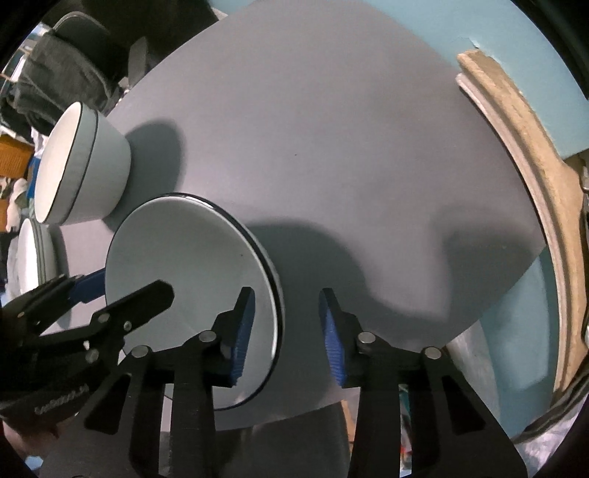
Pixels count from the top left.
Is the separation between the surface at <353, 198> and the camera under 83 millimeters? True or false?

false

From where this photo was taken, how far away is the surface at <304, 125>?

143 millimeters

The surface at <295, 89> is how far from the surface at <157, 139>?

130 millimeters

what depth is the surface at <295, 89> at

144 millimeters

Tell me the distance from the viewpoint to the surface at <287, 405>.

141 millimeters

Which is farther from the spot the photo was taken from, the surface at <157, 139> or the surface at <378, 290>?

the surface at <157, 139>

From this vantage point, how far off is the surface at <342, 258>?

137 millimeters

Estimate the real-world distance between the surface at <304, 125> and the surface at <353, 198>.

61 millimeters

